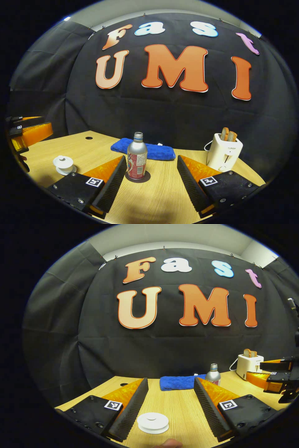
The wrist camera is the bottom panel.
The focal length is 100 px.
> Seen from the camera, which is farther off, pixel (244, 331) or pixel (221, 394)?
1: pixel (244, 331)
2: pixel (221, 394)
1: pixel (244, 331)
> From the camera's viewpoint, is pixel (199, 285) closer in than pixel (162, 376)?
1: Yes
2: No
1: Yes
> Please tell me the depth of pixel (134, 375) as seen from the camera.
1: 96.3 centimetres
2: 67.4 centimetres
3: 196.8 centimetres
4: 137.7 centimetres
2: 67.4 centimetres
